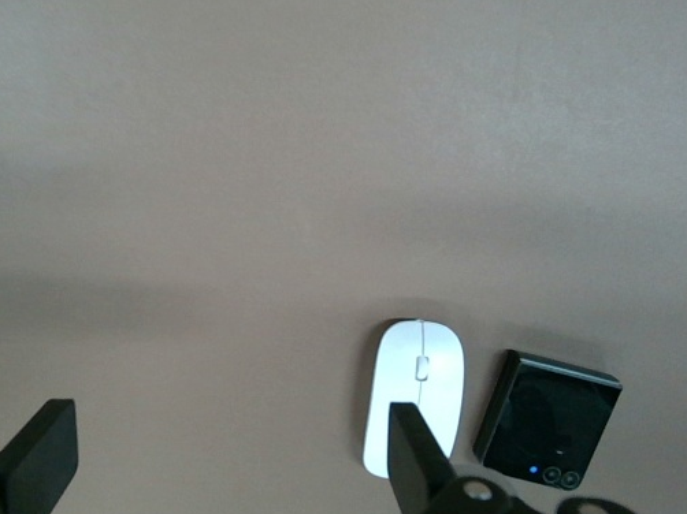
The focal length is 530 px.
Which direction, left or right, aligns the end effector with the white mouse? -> right
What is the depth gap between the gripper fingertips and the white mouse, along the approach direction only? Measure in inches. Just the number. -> 6.3
